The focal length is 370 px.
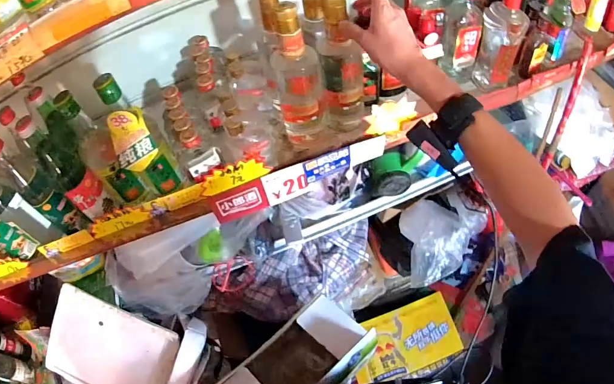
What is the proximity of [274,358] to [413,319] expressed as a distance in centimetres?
75.6

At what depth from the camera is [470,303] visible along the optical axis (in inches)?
54.03

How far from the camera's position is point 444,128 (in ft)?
1.309

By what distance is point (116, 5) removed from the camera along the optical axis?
0.962 ft

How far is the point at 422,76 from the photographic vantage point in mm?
398

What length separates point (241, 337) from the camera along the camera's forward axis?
3.372 feet

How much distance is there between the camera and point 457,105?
377 mm

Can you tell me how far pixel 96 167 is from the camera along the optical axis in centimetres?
49.5

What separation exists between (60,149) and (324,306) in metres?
0.718

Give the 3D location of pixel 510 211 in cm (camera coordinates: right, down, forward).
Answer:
(22.1, 1.8, 35.6)

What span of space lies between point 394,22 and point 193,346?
0.725m

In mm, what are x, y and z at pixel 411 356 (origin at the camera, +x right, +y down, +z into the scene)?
(419, 616, 1283)

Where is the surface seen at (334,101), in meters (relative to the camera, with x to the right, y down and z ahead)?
(0.048, -0.148, 0.598)

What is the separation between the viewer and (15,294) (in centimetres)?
90.8

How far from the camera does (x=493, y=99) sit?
28.71 inches
